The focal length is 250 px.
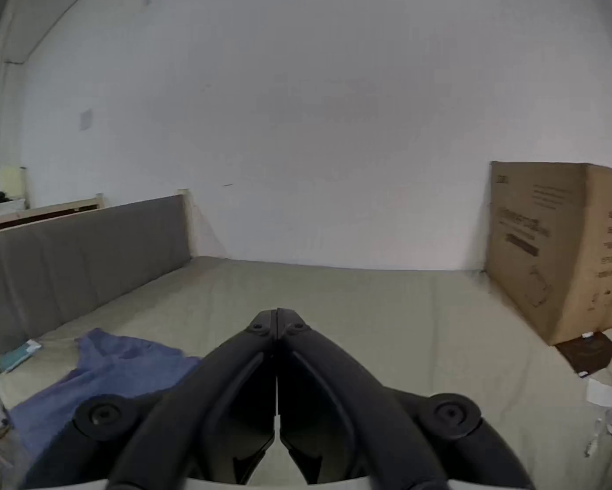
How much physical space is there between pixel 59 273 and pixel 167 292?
1.402ft

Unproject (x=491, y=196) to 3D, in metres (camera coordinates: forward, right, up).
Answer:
(0.927, 0.848, 0.185)

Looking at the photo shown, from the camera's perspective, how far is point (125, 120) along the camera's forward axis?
1187mm

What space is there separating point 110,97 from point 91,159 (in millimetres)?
521

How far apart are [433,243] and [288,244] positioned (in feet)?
2.22

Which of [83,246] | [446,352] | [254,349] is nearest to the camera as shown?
[254,349]

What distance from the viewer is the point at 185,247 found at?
121.6 cm

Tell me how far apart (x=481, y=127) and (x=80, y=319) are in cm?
175.0

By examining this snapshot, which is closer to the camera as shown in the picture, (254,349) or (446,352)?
(254,349)

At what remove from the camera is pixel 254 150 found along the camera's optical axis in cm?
109.2

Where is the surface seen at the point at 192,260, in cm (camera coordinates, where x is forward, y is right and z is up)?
(124.3, -60.1, -9.6)

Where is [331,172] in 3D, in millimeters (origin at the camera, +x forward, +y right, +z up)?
(1054, 115, 311)

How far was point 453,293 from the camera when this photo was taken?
2.767 feet

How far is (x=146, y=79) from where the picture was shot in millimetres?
1074

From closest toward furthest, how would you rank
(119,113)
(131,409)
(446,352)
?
(131,409) → (446,352) → (119,113)

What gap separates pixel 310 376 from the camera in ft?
0.24

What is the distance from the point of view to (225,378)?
6.6 cm

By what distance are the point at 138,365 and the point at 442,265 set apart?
3.959 ft

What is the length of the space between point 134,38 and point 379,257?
205.5 centimetres

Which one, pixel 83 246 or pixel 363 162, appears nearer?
pixel 83 246

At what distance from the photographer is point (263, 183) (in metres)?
1.13

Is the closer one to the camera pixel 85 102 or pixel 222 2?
pixel 222 2

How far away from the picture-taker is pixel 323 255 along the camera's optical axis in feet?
3.85
